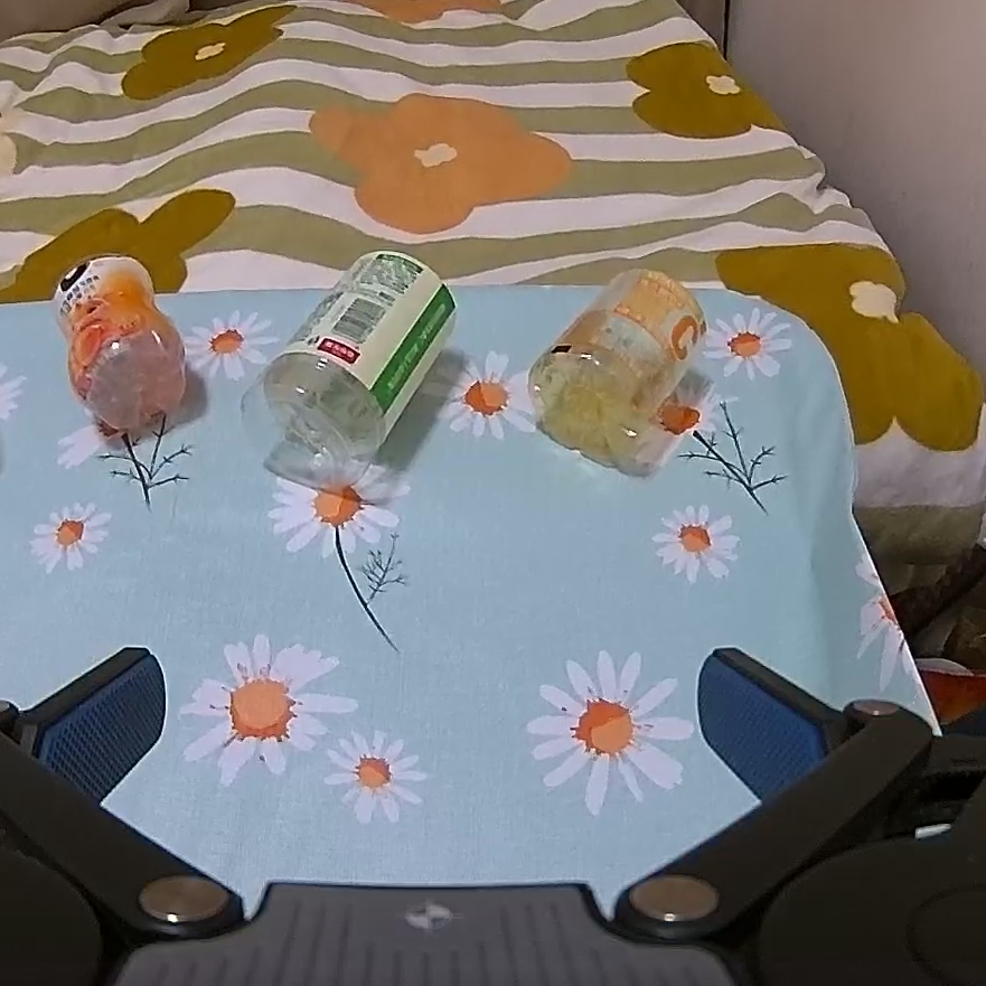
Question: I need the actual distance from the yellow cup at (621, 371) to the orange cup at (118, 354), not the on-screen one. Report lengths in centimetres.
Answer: Roughly 23 centimetres in a straight line.

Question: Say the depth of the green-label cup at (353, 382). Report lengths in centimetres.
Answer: Depth: 35 centimetres.

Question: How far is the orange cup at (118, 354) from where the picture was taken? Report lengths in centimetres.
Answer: 36 centimetres from the camera.

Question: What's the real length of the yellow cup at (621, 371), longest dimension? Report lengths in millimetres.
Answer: I'd put the yellow cup at (621, 371) at 92 millimetres.

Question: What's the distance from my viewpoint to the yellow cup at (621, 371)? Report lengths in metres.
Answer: That's 0.35 metres.

